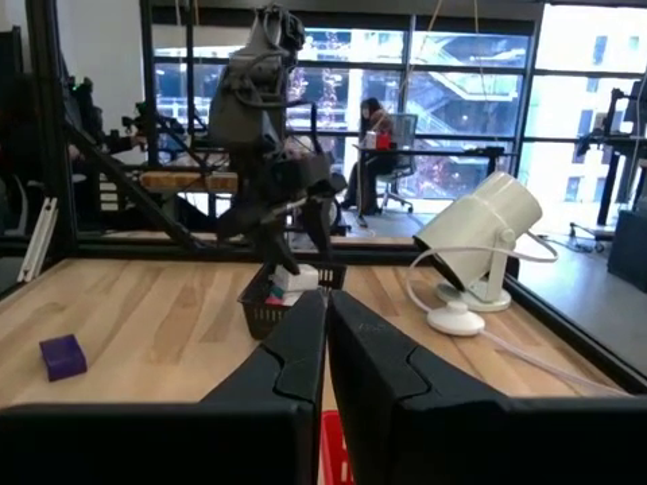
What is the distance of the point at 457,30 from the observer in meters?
3.970

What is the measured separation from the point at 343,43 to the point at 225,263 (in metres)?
3.671

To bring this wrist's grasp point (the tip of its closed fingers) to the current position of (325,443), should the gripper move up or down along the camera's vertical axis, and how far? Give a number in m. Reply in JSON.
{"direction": "down", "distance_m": 0.121}

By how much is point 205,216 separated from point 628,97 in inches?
135.47

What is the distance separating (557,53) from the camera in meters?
4.082

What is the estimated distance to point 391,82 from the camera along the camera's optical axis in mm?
4060

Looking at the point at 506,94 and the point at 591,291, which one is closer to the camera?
the point at 591,291

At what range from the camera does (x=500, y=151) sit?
13.669 ft

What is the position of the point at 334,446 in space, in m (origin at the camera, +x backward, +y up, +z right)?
(-0.302, -0.140, 0.007)

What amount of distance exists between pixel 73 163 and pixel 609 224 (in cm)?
407.5

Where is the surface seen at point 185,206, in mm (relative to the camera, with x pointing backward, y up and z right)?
(-1796, 150, -582)

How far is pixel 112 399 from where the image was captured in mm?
384

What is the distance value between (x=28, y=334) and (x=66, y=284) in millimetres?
155

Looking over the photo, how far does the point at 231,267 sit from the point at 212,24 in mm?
3642

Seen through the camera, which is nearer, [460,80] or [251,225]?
[251,225]

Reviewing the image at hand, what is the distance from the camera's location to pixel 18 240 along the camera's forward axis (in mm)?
752

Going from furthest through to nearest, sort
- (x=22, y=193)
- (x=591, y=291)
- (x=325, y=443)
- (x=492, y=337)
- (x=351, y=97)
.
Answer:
(x=351, y=97) > (x=591, y=291) > (x=22, y=193) > (x=492, y=337) > (x=325, y=443)

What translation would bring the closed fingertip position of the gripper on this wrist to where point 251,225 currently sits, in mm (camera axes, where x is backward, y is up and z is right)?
(-375, 36, -84)

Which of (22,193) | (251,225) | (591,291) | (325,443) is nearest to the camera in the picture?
(325,443)

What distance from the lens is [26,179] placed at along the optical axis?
2.015 meters

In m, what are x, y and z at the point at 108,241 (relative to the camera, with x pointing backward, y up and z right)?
(-0.769, 0.001, -0.393)

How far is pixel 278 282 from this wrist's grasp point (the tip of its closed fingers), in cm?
45.8

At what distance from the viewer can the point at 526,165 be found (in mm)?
4313

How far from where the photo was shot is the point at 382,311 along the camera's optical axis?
598 millimetres

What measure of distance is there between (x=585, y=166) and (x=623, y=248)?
1.414m

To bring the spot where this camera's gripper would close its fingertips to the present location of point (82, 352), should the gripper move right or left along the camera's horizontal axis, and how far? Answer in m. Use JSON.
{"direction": "left", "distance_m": 0.247}

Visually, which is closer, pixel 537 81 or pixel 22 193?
pixel 22 193
